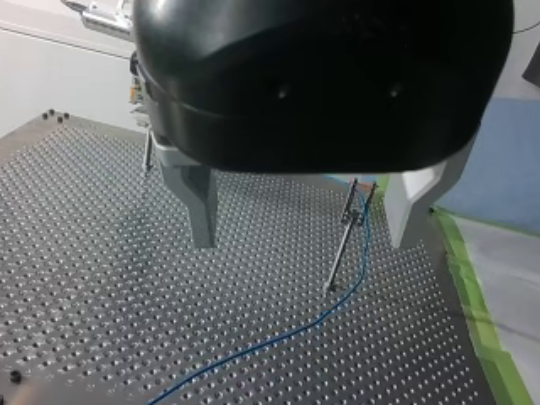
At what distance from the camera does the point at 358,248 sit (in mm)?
841

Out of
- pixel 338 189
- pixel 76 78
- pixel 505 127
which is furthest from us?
pixel 76 78

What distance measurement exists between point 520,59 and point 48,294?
148.1 cm

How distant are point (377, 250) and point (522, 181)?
1.988 ft

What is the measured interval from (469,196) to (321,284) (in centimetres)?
66.8

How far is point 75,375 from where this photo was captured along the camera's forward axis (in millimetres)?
488

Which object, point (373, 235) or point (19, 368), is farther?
point (373, 235)

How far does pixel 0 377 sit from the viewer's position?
0.467 metres

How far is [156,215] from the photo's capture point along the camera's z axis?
788 mm

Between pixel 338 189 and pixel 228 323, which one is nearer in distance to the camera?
pixel 228 323

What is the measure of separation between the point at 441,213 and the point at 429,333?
423 mm

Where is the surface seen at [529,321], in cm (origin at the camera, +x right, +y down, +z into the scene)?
(39.0, 17.9, 77.4)

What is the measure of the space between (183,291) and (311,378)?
0.193 metres

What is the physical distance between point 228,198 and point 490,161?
75.0cm

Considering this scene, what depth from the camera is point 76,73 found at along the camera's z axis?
1.479 m

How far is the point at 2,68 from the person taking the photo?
148.1 centimetres

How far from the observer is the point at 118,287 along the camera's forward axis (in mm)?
617

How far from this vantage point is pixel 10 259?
618mm

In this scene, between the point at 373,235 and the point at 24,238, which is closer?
the point at 24,238

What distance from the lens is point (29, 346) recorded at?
50.7 cm

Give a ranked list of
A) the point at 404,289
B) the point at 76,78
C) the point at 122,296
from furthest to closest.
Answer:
the point at 76,78
the point at 404,289
the point at 122,296

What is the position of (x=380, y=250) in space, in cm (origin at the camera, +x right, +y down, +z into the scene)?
(18.4, 8.0, 85.2)

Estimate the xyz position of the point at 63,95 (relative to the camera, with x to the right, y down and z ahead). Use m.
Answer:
(-0.604, -0.313, 1.507)
